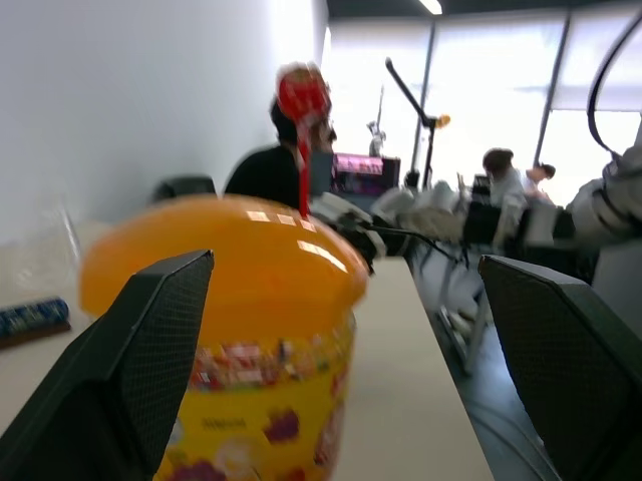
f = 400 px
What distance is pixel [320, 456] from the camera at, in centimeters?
about 19.3 centimeters
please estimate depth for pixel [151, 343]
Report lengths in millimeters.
about 66 millimeters
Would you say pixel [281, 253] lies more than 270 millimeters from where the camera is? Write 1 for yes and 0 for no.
0
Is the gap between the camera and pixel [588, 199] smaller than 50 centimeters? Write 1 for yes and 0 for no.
1
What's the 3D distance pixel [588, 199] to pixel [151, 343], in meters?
about 0.424 meters
